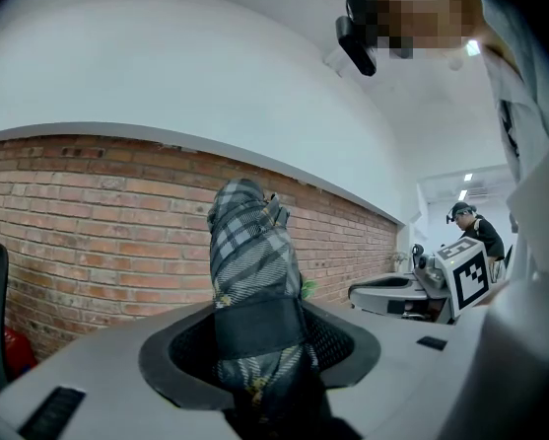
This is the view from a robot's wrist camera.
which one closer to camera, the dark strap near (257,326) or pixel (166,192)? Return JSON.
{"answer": "dark strap near (257,326)"}
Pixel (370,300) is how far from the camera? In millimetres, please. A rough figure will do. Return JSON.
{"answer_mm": 172}
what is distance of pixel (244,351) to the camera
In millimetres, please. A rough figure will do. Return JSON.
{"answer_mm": 69}
